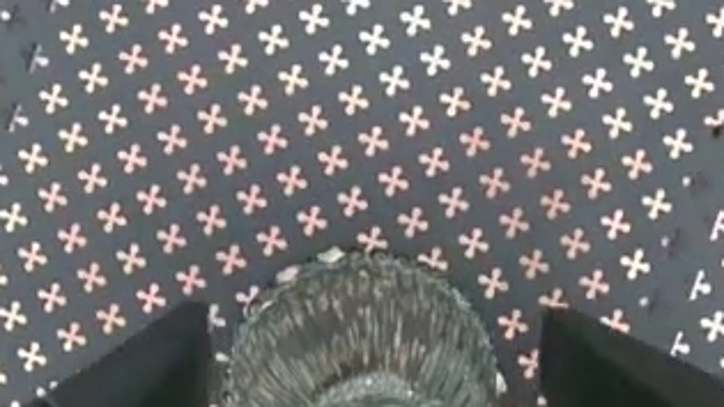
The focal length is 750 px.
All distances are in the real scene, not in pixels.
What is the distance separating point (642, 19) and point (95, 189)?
14.6 centimetres

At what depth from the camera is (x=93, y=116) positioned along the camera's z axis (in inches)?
7.28

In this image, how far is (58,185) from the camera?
0.604ft

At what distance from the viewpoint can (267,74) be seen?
0.188 m

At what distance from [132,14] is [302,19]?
0.043 meters

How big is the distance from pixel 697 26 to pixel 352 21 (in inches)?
3.45

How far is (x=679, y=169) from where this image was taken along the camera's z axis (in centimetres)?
19.4

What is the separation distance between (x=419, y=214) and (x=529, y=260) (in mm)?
30

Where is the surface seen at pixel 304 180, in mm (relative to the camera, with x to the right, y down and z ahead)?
(-15, -6, 188)

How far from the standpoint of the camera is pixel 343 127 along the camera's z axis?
0.620ft

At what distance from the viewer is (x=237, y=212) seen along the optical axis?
0.614ft

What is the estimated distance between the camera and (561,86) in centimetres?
19.3

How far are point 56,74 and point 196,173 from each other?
4.3 centimetres

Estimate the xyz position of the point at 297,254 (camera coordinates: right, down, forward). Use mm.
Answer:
(-17, 13, 187)

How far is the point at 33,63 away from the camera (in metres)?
0.184

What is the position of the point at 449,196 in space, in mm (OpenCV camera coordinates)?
(22, -2, 190)

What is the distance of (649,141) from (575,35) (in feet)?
0.107

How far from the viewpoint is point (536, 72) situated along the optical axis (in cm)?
19.3
